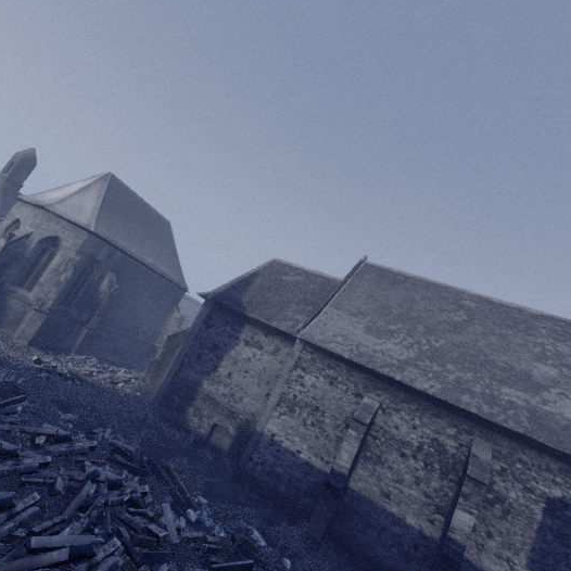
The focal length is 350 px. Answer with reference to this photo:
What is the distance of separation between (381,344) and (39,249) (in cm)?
2050

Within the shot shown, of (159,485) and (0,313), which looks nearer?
(159,485)

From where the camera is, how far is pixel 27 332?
19939 mm

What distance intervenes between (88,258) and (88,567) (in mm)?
19481

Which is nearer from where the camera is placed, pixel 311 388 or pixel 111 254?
pixel 311 388

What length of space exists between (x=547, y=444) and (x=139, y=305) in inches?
1014

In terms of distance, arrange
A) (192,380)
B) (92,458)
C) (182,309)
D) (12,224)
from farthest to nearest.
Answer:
1. (182,309)
2. (12,224)
3. (192,380)
4. (92,458)

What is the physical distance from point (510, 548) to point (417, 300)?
10715 millimetres

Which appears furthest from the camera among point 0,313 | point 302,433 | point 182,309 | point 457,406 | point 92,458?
point 182,309

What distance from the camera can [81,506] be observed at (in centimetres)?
854

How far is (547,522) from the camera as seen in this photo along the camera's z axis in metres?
11.3

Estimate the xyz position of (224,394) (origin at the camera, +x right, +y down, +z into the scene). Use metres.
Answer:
(-3.12, 5.66, 18.14)

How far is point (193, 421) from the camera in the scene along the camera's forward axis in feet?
59.6

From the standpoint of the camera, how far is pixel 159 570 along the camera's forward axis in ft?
24.4

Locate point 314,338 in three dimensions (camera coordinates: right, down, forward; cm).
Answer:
(142, 255, 1663)

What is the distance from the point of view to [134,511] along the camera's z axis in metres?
9.17

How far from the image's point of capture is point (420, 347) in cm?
1592

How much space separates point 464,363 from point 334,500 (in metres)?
7.91

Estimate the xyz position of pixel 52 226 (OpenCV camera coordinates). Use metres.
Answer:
(-13.84, -3.50, 21.44)

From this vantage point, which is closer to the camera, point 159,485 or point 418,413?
point 159,485

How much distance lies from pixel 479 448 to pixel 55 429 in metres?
14.4

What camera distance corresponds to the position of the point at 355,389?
50.0 ft

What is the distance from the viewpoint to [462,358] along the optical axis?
50.0 feet
